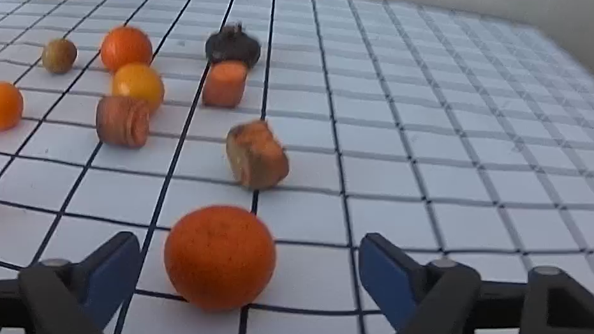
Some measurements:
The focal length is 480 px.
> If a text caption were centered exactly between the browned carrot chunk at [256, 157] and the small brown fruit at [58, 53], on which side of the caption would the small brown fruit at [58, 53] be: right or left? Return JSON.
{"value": "left"}
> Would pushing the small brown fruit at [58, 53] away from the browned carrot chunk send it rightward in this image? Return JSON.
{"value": "no"}
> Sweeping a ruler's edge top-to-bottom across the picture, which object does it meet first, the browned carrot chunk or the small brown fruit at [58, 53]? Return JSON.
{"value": "the small brown fruit"}
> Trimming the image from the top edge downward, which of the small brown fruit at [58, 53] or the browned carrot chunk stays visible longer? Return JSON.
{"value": "the browned carrot chunk"}
